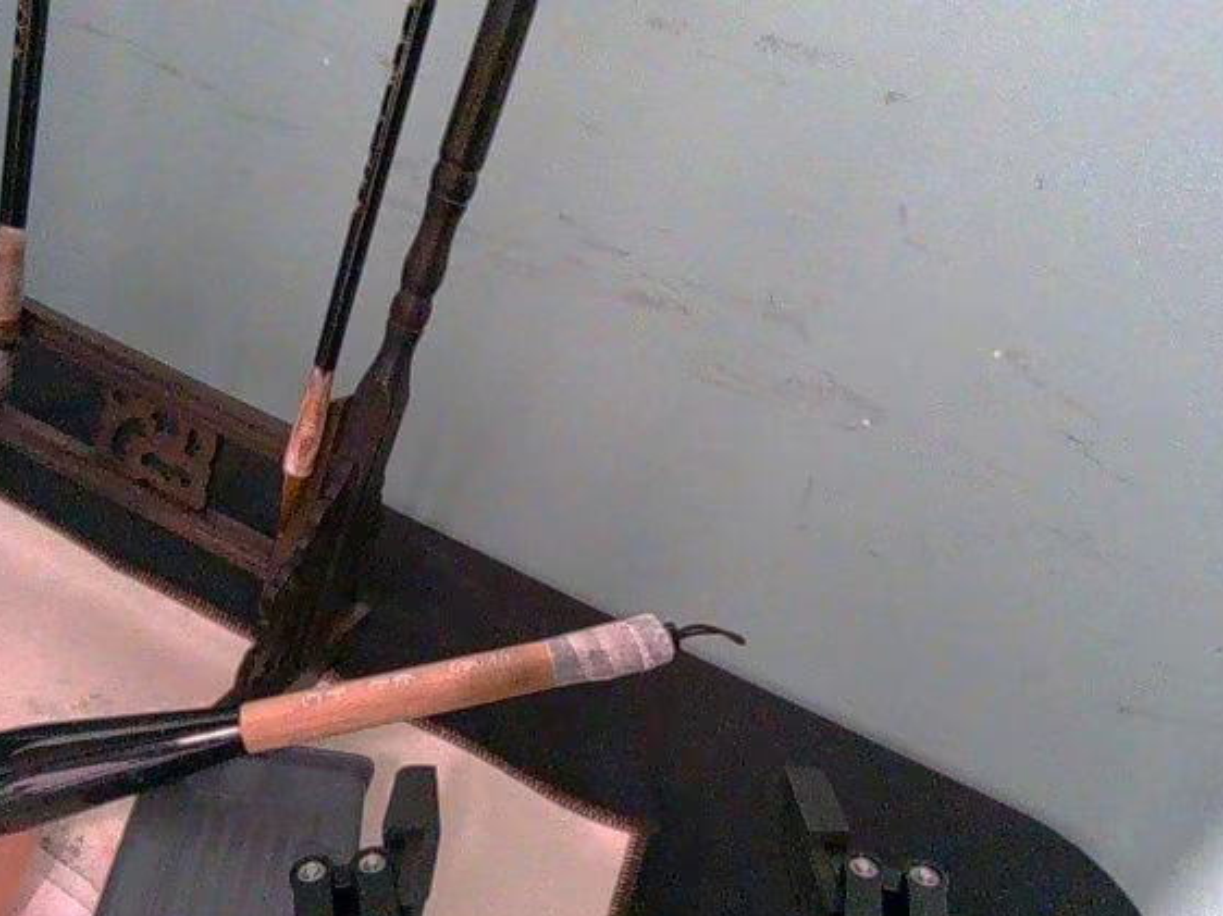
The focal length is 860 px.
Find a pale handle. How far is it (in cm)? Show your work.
Position in the image: (627, 647)
Edge pixels: (242, 731), (670, 637)
Size in pixels = √((670 − 242)² + (731 − 637)²) = 438 px
Physical size ≈ 11.3 cm
Distance = focal length × physical size / size in pixels = 860 × 11.3 / 438 = 22.2 cm
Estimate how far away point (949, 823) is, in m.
0.411
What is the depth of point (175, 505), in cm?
31.4
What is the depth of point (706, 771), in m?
0.385
